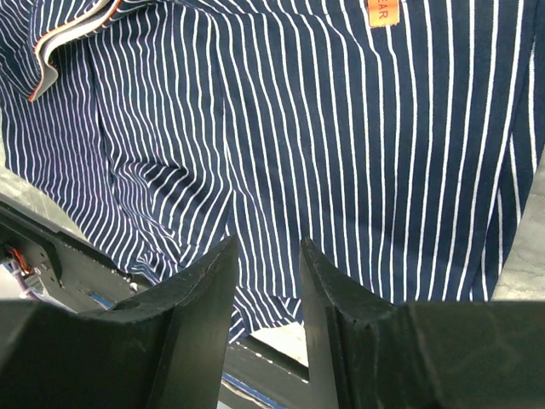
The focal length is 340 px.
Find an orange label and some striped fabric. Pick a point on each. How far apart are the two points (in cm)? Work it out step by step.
Orange label: at (388, 17), depth: about 11.6 cm
Striped fabric: at (277, 123), depth: about 16.0 cm
Gap across the image: about 4.8 cm
Depth gap = 16.0 - 11.6 = 4.4 cm
Total distance = sqrt(gap across the image^2 + depth gap^2) = sqrt(4.8^2 + 4.4^2) = 6.5 cm
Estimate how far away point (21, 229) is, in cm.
36.1
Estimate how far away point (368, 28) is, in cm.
12.2
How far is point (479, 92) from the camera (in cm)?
11.5
